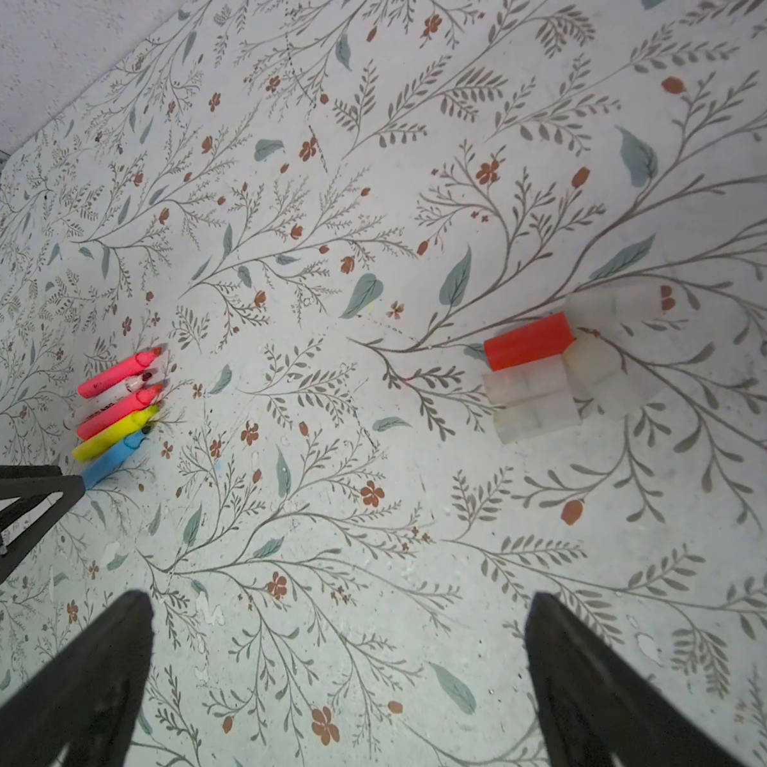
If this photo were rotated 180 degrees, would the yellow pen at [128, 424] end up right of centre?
yes
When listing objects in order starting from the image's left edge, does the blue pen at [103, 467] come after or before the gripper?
before
